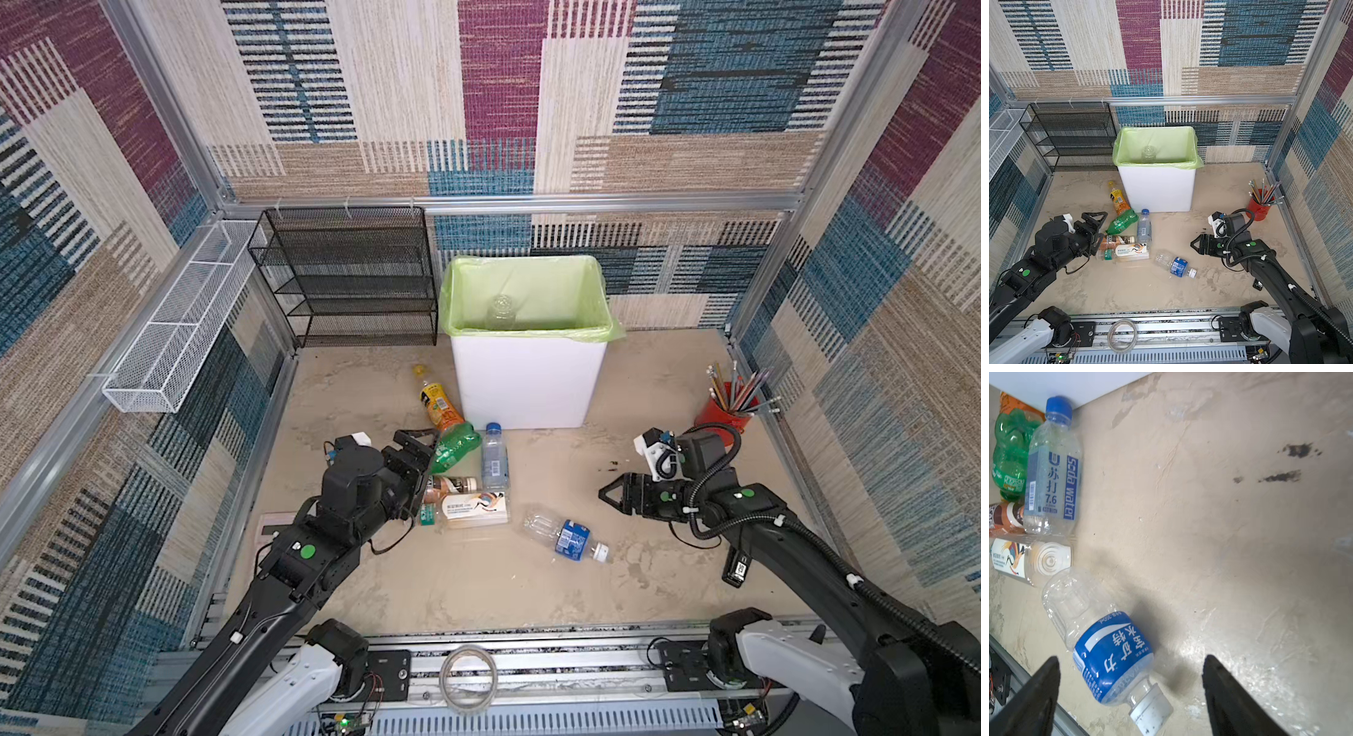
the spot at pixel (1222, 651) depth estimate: 7.1 inches
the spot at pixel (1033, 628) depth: 12.3 inches
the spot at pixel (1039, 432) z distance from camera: 8.7 inches
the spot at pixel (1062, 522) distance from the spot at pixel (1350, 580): 10.4 inches
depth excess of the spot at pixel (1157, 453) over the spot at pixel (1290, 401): 1.8 inches
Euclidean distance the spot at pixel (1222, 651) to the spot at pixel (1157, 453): 7.2 inches
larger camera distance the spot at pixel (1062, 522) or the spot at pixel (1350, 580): the spot at pixel (1062, 522)
